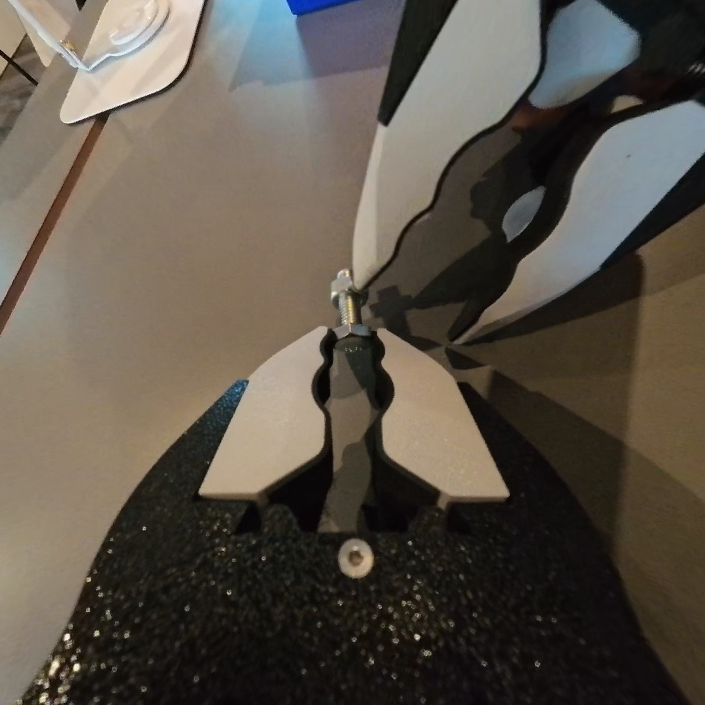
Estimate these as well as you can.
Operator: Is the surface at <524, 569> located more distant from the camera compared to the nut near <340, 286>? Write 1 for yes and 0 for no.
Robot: 0
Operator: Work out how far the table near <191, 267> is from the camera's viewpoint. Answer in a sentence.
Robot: The depth is 0.201 m.
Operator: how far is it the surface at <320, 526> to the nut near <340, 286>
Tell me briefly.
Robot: Estimated: 0.106 m.
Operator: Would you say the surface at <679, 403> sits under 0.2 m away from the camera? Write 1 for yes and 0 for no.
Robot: 1
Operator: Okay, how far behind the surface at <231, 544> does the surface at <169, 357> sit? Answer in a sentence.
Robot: The surface at <169, 357> is farther by 0.133 m.
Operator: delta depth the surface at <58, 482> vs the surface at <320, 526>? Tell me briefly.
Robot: About 0.049 m.
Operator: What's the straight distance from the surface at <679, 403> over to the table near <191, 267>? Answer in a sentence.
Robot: The distance is about 0.259 m.
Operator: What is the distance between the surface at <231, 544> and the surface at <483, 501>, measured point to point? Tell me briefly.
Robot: Straight line: 0.050 m.
